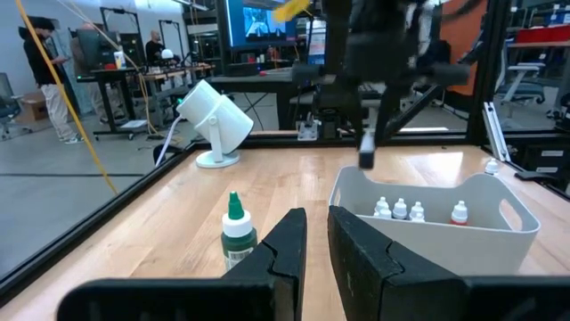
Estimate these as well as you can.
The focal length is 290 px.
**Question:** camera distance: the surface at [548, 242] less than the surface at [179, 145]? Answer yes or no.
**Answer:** Yes.

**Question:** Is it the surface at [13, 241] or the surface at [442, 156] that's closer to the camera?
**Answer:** The surface at [442, 156].

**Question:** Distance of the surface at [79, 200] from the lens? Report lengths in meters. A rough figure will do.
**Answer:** About 2.15 m.

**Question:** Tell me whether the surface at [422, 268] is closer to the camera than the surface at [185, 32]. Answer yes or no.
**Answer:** Yes.

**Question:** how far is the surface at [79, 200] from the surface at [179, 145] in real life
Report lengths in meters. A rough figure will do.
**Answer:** About 1.95 m.

